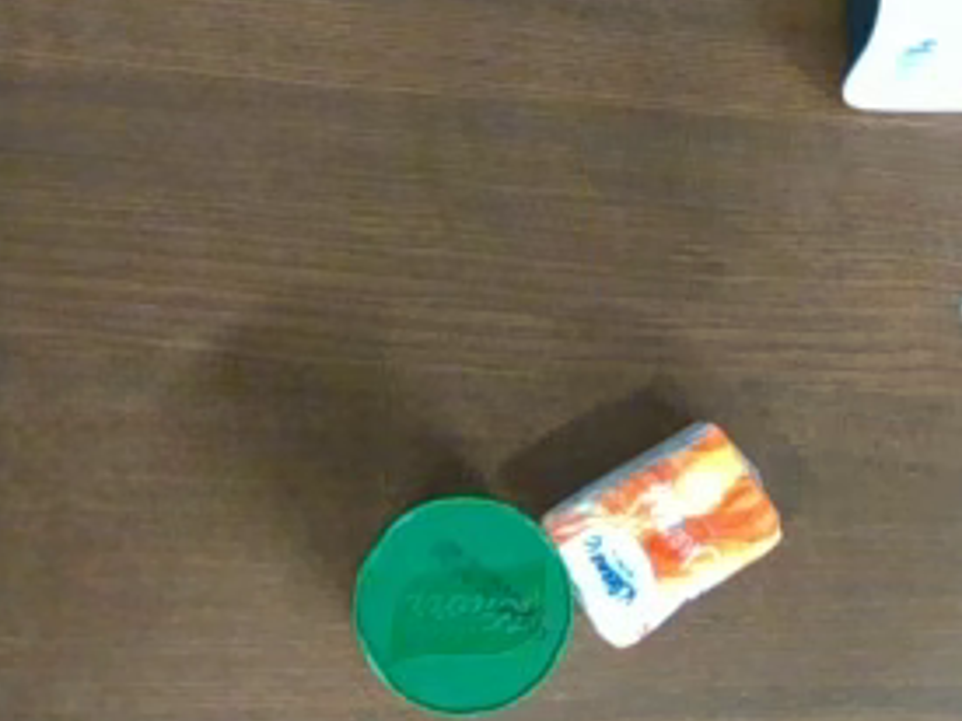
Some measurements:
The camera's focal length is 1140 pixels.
The image puts the green container at a depth of 13 inches.
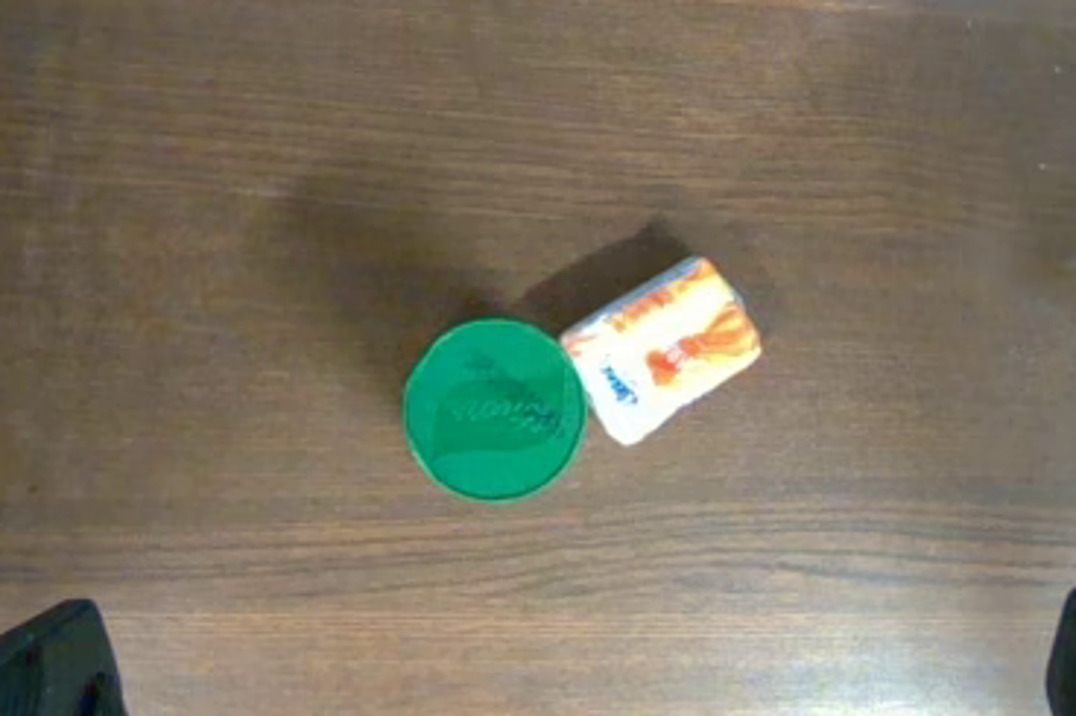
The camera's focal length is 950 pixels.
The image puts the green container at a depth of 13 inches.
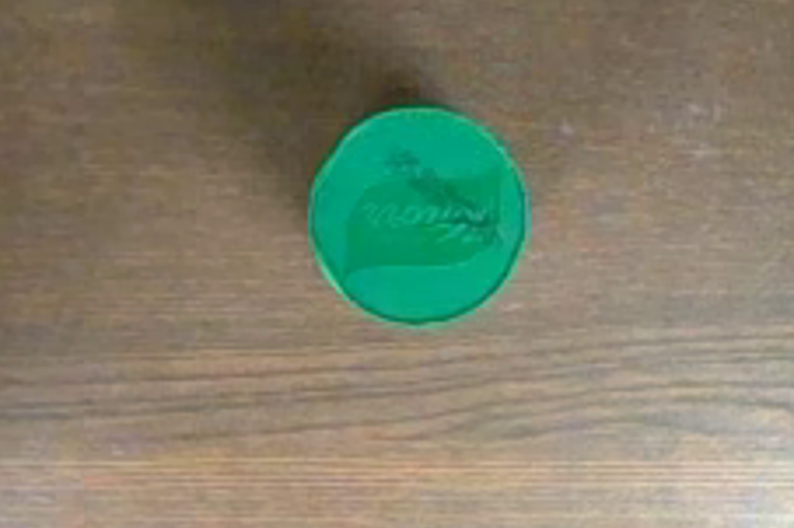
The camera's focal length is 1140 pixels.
The image puts the green container at a depth of 13 inches.
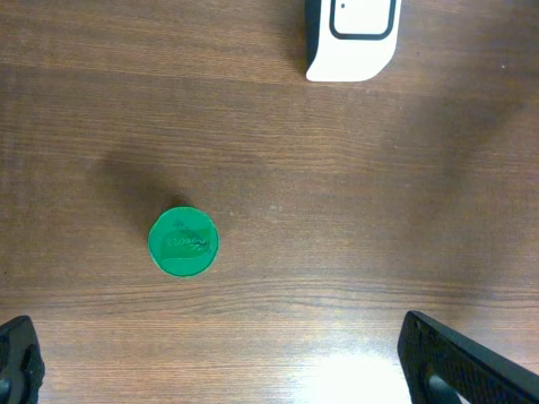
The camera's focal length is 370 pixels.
The image puts the green container at a depth of 13 inches.
